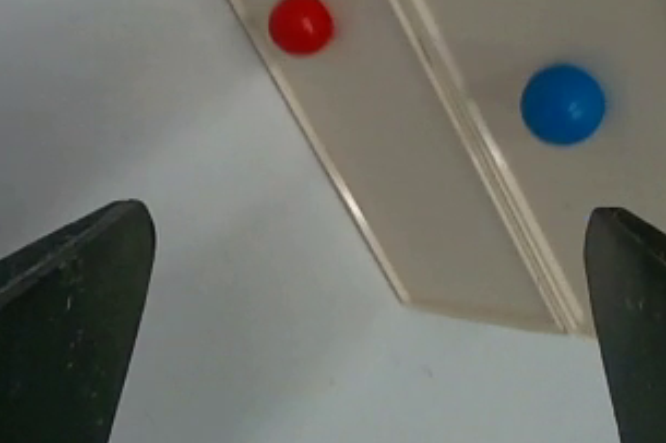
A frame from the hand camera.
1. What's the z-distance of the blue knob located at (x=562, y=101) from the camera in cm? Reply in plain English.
From the lens, the blue knob located at (x=562, y=101) is about 19.1 centimeters away.
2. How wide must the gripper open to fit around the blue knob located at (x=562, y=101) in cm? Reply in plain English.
Width-wise, the blue knob located at (x=562, y=101) comes in at 1.9 centimeters.
